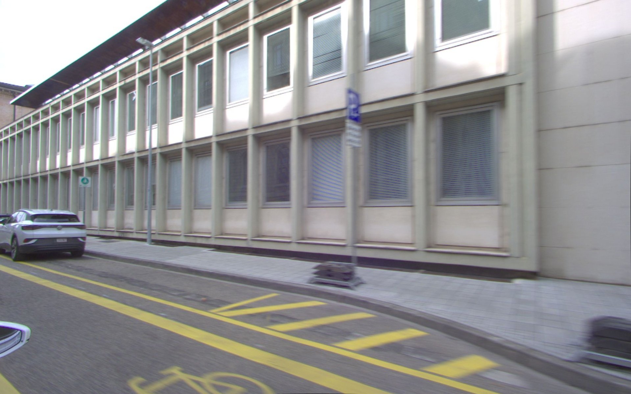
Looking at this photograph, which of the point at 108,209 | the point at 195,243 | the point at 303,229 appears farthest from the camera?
the point at 108,209

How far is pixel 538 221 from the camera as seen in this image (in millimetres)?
6520

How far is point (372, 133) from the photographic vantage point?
31.6 feet

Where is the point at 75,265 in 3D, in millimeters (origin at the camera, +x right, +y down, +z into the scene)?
(-7047, 1765, 9438)

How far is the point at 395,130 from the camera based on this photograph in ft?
29.8

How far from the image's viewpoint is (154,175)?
15.9 metres

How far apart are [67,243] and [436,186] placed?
1157cm

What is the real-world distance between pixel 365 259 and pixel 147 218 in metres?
11.7

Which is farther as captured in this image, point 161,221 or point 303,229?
point 161,221

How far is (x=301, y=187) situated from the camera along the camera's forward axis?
399 inches

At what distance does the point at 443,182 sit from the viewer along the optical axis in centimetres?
796

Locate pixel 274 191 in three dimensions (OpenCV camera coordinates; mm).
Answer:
(-1529, -419, 11898)

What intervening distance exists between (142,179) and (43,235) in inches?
233

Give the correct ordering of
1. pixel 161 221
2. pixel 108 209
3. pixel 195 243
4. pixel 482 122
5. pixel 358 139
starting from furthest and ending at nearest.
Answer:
1. pixel 108 209
2. pixel 161 221
3. pixel 195 243
4. pixel 482 122
5. pixel 358 139

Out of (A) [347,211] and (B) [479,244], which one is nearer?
(B) [479,244]

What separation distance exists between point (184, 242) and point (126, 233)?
459 centimetres

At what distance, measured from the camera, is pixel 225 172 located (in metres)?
12.4

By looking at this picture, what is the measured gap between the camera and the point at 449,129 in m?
9.38

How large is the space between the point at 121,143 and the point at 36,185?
13.8m

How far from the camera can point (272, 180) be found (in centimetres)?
1183

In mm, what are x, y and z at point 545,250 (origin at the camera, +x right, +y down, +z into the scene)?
(4852, 961, 6823)

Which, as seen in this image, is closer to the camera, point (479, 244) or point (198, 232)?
point (479, 244)

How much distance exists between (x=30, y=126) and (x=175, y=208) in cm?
2023
